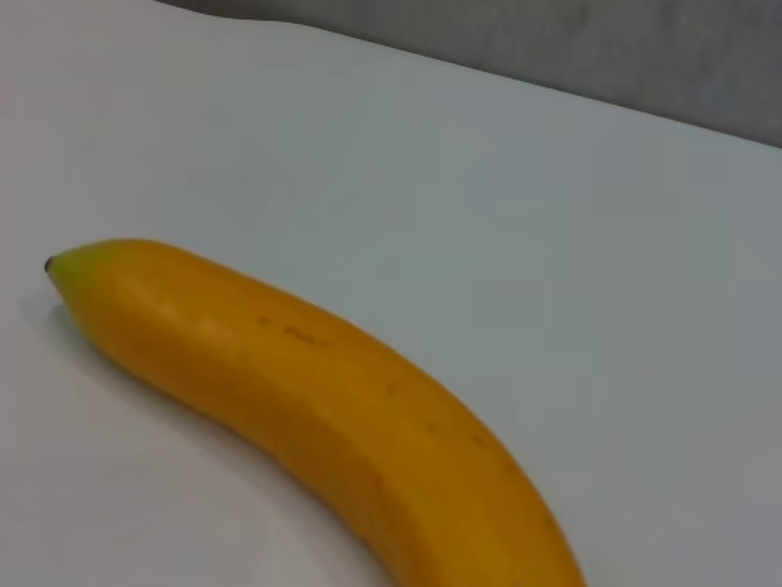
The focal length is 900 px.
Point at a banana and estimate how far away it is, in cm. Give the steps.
Pixel: (381, 440)
Endpoints: (291, 472), (393, 351)
Size in pixels = sqrt((393 - 291)^2 + (472 - 351)^2) = 158 px
Physical size ≈ 4.2 cm
Distance from the camera = focal length * physical size / size in pixels = 900 * 4.2 / 158 = 23.9 cm
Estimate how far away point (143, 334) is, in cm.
25.1
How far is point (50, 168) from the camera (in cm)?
36.5
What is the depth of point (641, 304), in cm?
36.0
